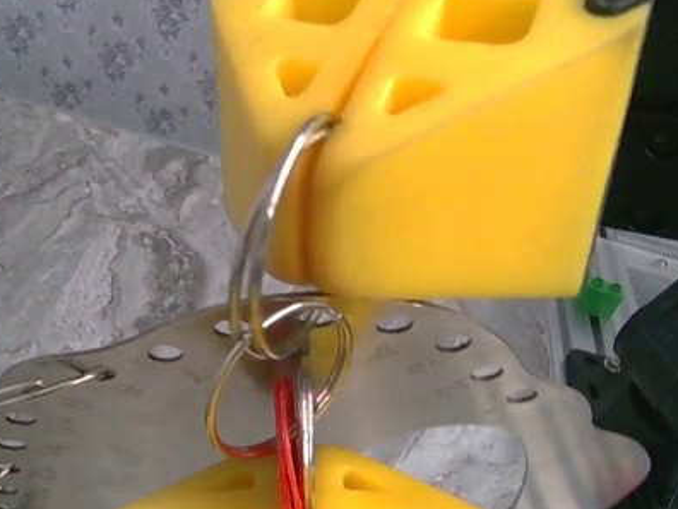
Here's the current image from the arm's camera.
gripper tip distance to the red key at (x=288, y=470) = 2.0cm.
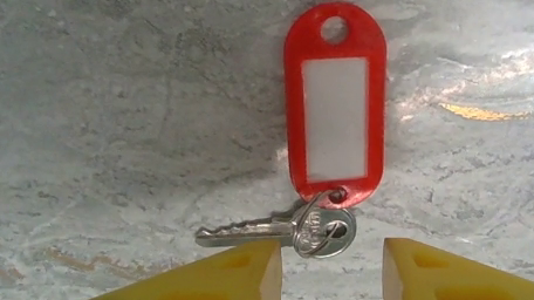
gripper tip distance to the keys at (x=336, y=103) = 3.4cm.
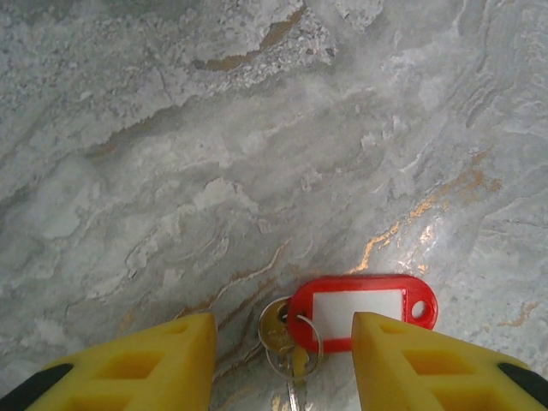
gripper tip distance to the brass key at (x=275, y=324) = 0.7cm.
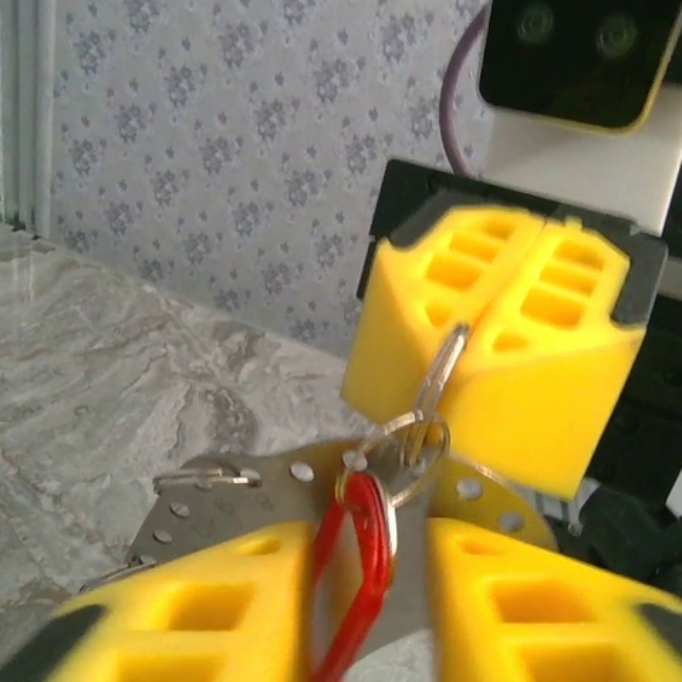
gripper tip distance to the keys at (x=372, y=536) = 1.2cm.
